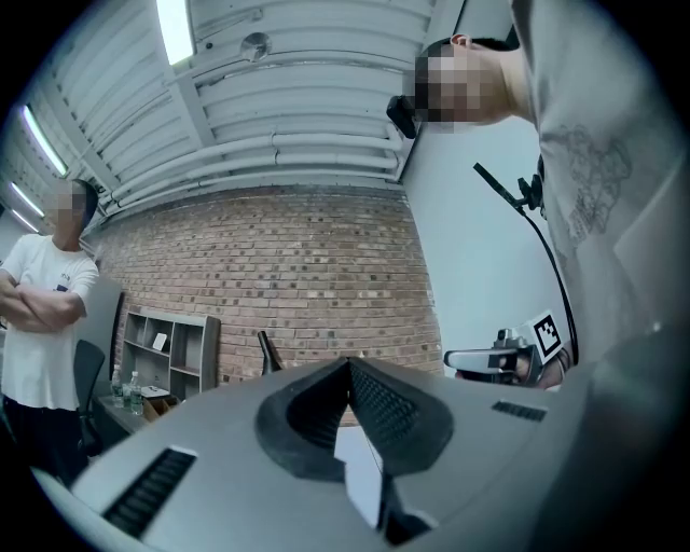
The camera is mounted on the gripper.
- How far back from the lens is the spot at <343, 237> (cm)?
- It's about 113.5 centimetres away.
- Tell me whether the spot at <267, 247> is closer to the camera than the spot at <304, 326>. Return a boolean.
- False
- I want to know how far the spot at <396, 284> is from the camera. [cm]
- The camera is 103.3 centimetres from the spot at <396, 284>.
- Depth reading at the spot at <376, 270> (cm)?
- The spot at <376, 270> sits about 105.9 centimetres away.
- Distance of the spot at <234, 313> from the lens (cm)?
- It's 85.7 centimetres away.
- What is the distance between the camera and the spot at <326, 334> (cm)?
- Roughly 87.1 centimetres from the viewpoint.
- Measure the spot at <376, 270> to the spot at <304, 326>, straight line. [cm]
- I get 57.1 centimetres.
